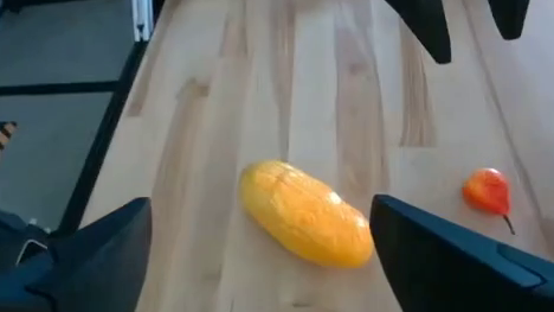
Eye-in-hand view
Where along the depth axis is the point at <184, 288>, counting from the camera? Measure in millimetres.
Depth: 296 millimetres.
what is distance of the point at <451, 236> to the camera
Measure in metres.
About 0.08 metres.
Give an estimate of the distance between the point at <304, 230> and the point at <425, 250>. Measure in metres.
roughly 0.18 metres
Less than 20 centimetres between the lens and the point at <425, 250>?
Yes.
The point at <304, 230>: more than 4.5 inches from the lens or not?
Yes.
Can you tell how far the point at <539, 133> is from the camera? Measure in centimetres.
Depth: 35 centimetres.
